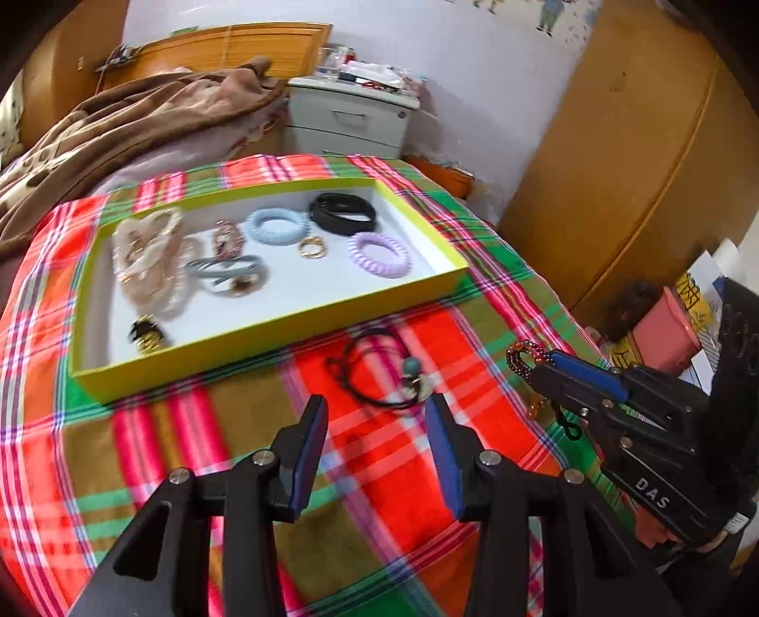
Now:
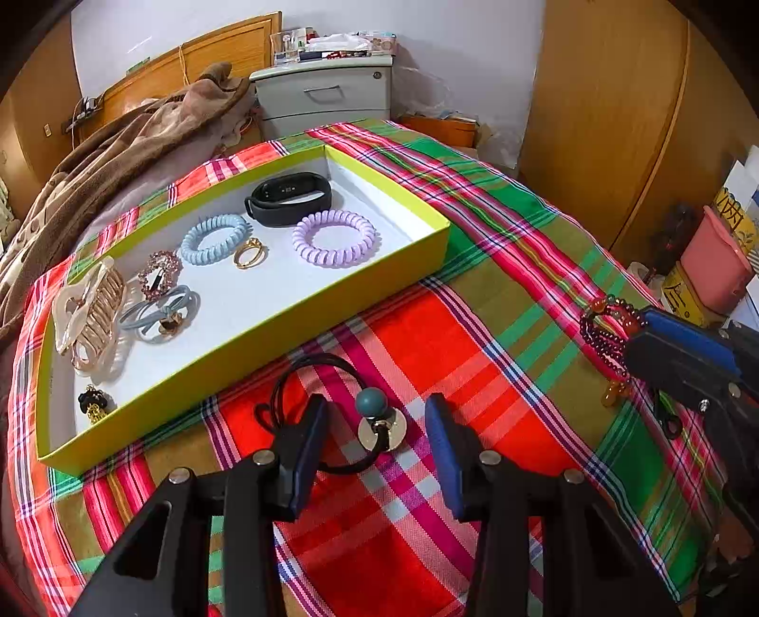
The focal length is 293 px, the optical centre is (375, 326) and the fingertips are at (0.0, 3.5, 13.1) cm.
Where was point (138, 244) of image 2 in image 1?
[203, 207]
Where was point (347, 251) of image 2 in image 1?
[391, 267]
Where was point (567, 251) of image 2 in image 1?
[535, 301]
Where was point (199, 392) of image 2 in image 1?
[270, 343]
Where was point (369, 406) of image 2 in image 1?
[411, 369]
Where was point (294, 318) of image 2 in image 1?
[355, 305]
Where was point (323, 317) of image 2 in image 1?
[375, 309]
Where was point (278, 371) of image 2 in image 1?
[341, 338]
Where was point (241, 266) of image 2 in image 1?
[304, 255]
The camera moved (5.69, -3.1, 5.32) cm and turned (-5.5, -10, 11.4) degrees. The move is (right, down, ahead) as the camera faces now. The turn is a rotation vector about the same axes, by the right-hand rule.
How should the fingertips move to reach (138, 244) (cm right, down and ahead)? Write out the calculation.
In image 1: (203, 207)
Lens distortion: too large to triangulate
Depth by eye ≈ 16.6 cm
Right of the camera ≈ -18.6 cm
Down from the camera ≈ -6.5 cm
Offset = (right, down, depth) − fingertips = (-18.6, -6.5, 16.6) − (0.0, 3.5, 13.1) = (-18.6, -10.0, 3.5) cm
Between the fingers? no
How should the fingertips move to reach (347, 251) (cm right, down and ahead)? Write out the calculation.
In image 1: (391, 267)
Lens distortion: small
Without the rotation = (391, 267) rotated by (5.5, 10, -11.4) degrees = (428, 228)
Shift in x = 428 − 347 = 81 px
Pixels from centre = 428 − 375 = 53 px
Depth = (focal length × move right − pixels from centre × move ahead) / shift = (293 × 5.69 − 53 × 5.32) / 81 = (1667.17 − 281.96) / 81 = 1385.21 / 81 = 17.1 cm
Right of the camera = (x − centre x) × depth / focal length = (347 − 375) × 17.1 / 293 = -1.6 cm
Down from the camera = (y − centre y) × depth / focal length = (251 − 326) × 17.1 / 293 = -4.4 cm
Offset = (right, down, depth) − fingertips = (-1.6, -4.4, 17.1) − (0.0, 3.5, 13.1) = (-1.6, -7.9, 4.0) cm
Between the fingers? no
